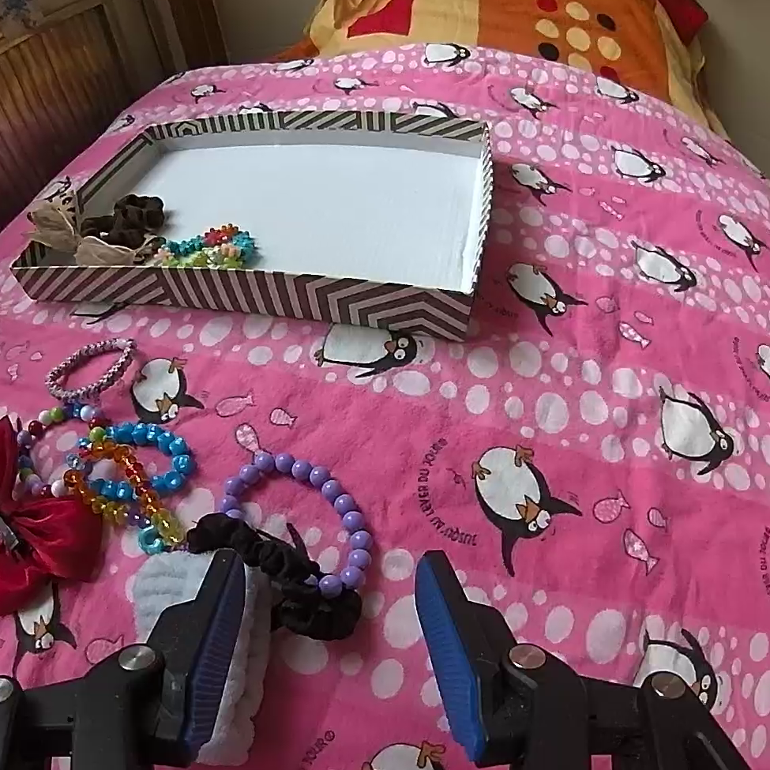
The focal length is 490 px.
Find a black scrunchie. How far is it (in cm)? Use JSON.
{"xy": [302, 610], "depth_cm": 16.7}
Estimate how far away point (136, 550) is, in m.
0.216
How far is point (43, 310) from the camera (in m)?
0.322
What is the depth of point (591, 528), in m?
0.193
